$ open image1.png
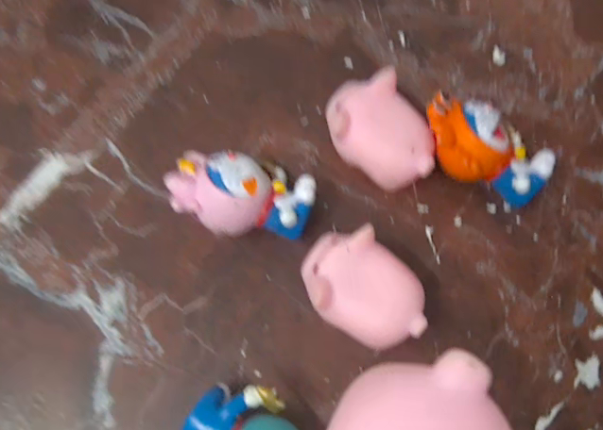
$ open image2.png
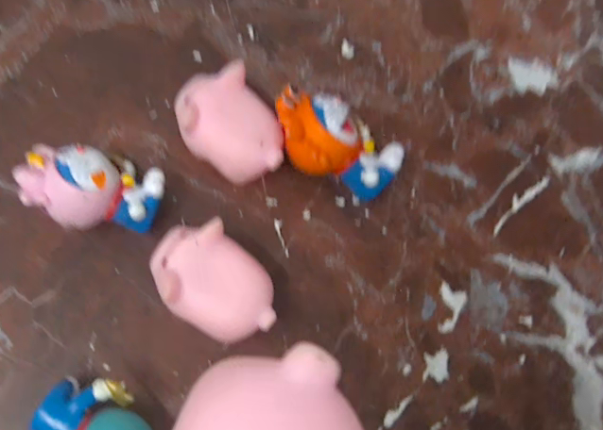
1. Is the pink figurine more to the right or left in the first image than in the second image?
right
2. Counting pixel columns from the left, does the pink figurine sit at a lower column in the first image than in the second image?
no
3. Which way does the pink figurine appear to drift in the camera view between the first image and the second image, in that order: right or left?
left
